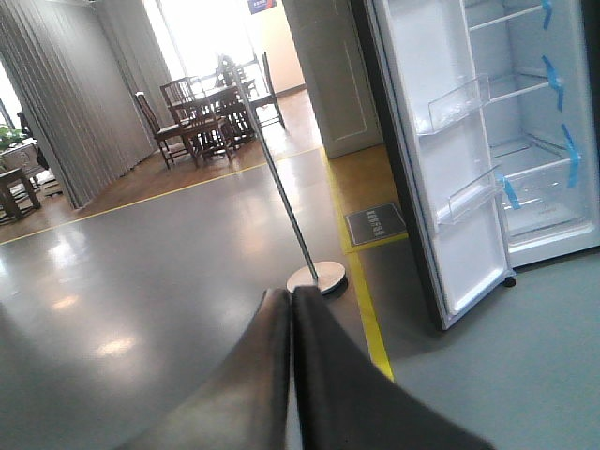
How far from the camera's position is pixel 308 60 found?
12.606 ft

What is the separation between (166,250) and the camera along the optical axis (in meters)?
3.216

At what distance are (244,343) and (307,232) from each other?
2.601 meters

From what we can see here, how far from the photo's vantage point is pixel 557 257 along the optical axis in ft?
5.523

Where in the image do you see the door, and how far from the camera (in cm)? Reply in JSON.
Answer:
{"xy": [449, 178], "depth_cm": 136.9}

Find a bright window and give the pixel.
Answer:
(202, 33)

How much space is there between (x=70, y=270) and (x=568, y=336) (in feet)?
10.539

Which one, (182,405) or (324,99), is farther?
(324,99)

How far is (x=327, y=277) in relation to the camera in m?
2.046

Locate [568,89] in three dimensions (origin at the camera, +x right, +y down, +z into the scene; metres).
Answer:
(0.932, -0.387, 1.550)

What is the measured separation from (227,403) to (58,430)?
1.999 meters

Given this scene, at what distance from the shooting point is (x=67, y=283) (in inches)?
126.20

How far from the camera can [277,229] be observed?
114.25 inches

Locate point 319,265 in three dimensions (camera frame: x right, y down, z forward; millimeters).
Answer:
(146, 282, 2164)

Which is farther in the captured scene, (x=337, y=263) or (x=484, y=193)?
(x=337, y=263)

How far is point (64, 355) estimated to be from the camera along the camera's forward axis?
2.245m

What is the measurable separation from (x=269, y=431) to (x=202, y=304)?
2298 mm

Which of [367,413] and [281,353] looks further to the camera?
[281,353]

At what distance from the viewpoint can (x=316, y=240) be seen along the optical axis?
254.0 centimetres
